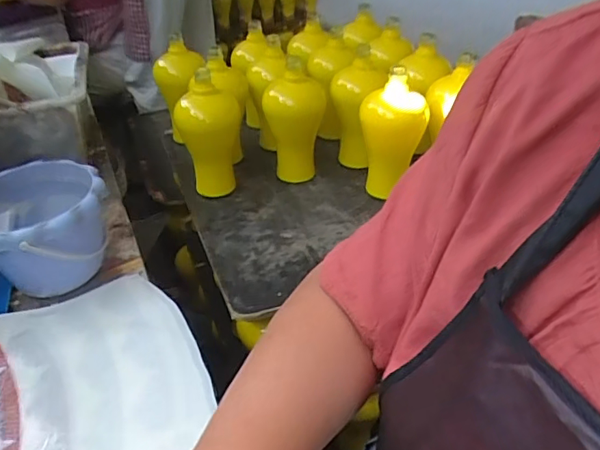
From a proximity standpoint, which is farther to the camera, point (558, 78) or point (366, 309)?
point (366, 309)

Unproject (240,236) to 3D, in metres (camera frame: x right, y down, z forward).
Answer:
(-0.094, 0.019, 0.803)

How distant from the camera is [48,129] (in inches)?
29.17

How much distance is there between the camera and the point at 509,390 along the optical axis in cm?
22.2

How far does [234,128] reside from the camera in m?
0.929

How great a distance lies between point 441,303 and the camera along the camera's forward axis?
0.279 meters

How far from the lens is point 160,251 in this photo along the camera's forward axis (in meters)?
1.334

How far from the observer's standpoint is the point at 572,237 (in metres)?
0.225

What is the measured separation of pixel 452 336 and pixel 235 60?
3.195 ft

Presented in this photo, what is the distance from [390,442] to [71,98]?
2.148ft

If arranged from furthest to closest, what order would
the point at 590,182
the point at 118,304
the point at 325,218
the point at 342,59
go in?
the point at 342,59 → the point at 325,218 → the point at 118,304 → the point at 590,182

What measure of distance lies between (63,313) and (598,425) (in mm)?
529

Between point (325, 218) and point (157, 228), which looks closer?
point (325, 218)

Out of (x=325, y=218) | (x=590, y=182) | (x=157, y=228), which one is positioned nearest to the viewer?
(x=590, y=182)

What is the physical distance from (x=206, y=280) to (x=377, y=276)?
852 mm

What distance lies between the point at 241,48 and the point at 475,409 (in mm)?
993

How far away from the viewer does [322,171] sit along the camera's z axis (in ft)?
3.258

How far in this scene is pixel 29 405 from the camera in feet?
1.543

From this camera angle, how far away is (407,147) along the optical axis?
32.04 inches

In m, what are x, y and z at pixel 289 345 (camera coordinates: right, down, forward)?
(-0.007, 0.078, 0.333)

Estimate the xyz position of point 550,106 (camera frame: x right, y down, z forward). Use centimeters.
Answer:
(11.2, -5.3, 23.6)

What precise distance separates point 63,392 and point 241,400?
0.874 feet

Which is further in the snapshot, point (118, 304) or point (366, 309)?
point (118, 304)
